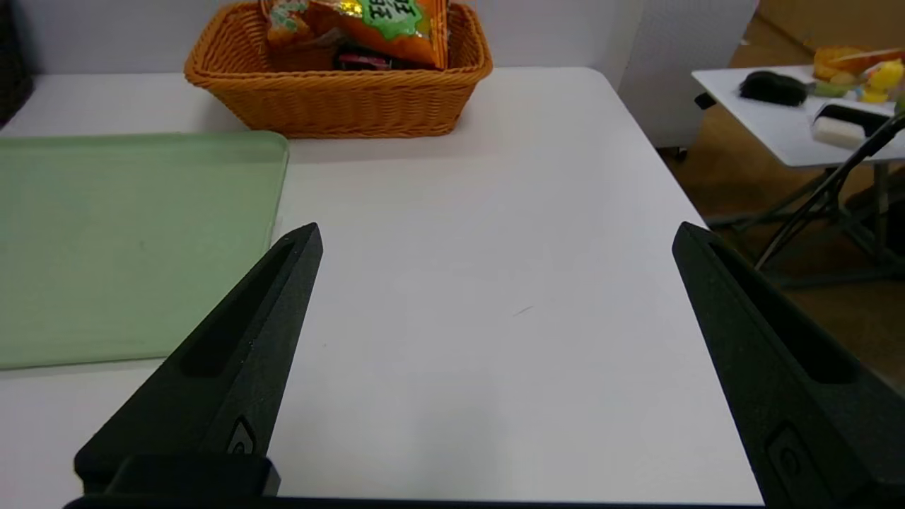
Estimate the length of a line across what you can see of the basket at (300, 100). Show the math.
Real size ≈ 28.7 cm
Opposite edges: (184, 69), (491, 71)
Size in pixels = √((491 − 184)² + (71 − 69)²) = 307 px
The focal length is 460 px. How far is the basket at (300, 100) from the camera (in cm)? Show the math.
Depth = focal length × real size ÷ size in pixels = 460 × 28.7 ÷ 307 = 43.0 cm
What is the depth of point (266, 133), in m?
0.491
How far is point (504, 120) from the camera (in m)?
0.562
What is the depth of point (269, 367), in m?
0.093
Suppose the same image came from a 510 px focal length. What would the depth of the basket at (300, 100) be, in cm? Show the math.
Depth = focal length × real size ÷ size in pixels = 510 × 28.7 ÷ 307 = 47.7 cm
